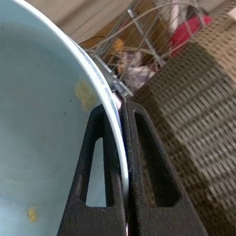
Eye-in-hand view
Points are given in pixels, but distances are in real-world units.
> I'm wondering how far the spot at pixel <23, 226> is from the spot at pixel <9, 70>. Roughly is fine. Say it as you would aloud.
seventy-eight millimetres
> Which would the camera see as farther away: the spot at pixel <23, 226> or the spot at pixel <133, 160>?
the spot at pixel <23, 226>
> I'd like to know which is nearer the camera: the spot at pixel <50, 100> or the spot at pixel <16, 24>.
the spot at pixel <16, 24>
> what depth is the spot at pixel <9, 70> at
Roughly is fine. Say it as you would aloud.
one hundred thirty-seven millimetres
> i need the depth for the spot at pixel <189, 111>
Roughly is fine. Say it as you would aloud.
five hundred twelve millimetres
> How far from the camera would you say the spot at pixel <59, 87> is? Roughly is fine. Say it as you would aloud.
one hundred thirty-three millimetres
